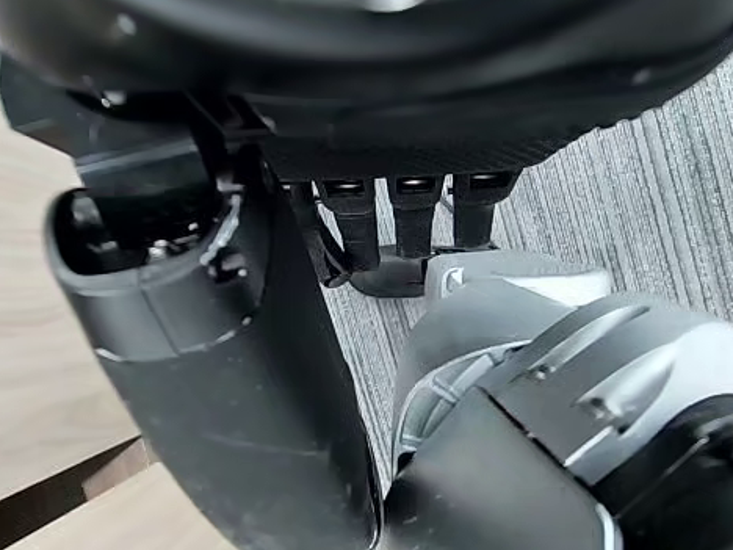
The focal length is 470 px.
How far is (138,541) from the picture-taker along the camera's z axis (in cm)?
47.7

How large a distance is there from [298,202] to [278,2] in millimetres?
115

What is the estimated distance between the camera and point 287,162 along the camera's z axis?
7.5cm

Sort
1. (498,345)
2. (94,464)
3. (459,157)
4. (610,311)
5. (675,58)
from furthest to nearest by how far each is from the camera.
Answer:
(94,464) → (498,345) → (610,311) → (459,157) → (675,58)

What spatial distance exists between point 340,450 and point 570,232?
1.738 ft

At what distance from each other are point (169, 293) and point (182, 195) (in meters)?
0.013

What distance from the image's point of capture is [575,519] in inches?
3.26

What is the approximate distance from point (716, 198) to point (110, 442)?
715mm

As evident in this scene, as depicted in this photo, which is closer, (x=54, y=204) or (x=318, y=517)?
(x=54, y=204)

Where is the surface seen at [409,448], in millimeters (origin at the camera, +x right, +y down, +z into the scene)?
(14, 57, 148)

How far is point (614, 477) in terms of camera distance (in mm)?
88

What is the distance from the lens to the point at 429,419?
151 millimetres

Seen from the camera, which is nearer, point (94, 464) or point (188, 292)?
point (188, 292)

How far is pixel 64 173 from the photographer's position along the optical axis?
0.574 m

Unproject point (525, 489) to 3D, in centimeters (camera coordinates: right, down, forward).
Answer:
(3.4, 4.6, 9.7)

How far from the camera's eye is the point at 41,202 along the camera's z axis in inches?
20.60

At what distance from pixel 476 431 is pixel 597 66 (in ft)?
0.304

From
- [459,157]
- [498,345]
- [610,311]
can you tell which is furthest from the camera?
[498,345]

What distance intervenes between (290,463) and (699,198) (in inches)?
23.59

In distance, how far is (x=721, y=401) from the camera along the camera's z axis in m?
0.090

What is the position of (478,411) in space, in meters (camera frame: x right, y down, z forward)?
(0.031, 0.038, 0.127)

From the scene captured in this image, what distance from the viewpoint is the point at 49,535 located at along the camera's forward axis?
39.0 centimetres

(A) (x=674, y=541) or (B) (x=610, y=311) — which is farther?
(B) (x=610, y=311)
